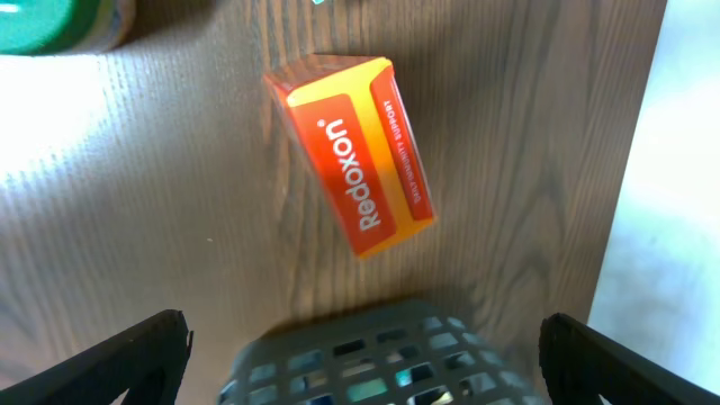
The side offset from the fingertips to the orange Redoxon box at (335, 95) works out to 0.8 cm left.
Centering the tool tip on the green-lidded jar at (48, 27) calls for a sideways translation of 11.6 cm left.
The z-distance from the camera to the green-lidded jar at (48, 27) is 13.5 cm.
The gripper's vertical error to the green-lidded jar at (48, 27), expressed in its own frame, is 7.2 cm up.
